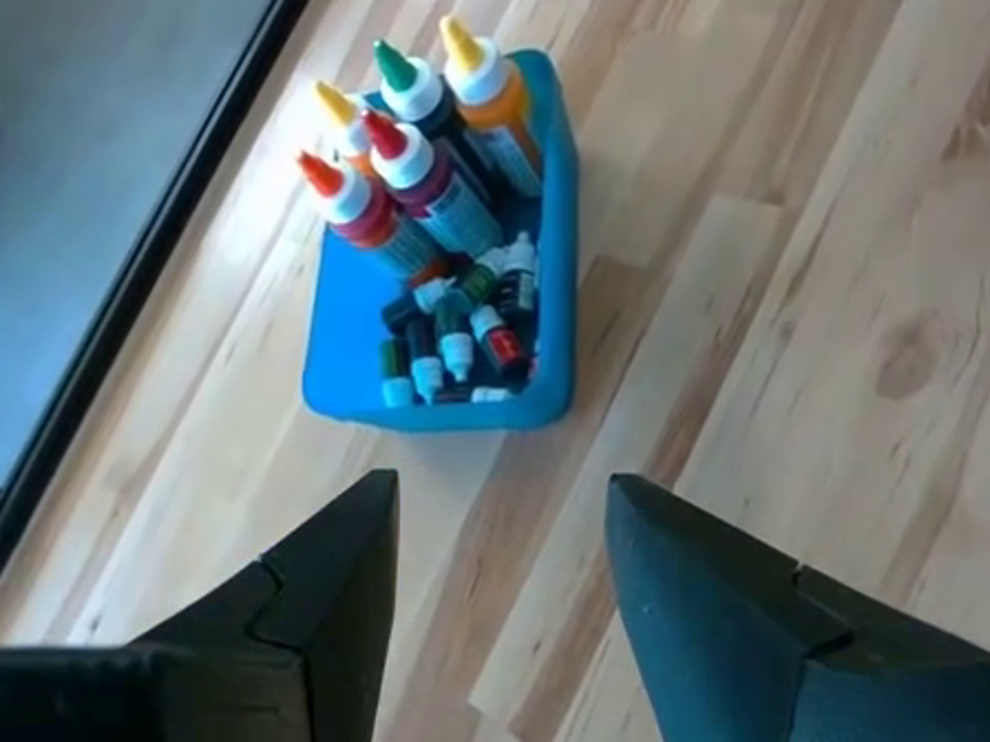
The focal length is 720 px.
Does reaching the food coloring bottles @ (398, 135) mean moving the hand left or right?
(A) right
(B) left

(B)

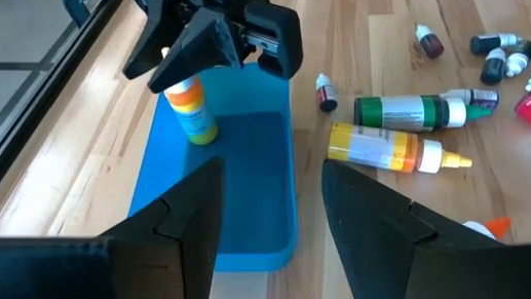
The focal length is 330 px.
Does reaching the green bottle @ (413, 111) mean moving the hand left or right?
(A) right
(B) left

(A)

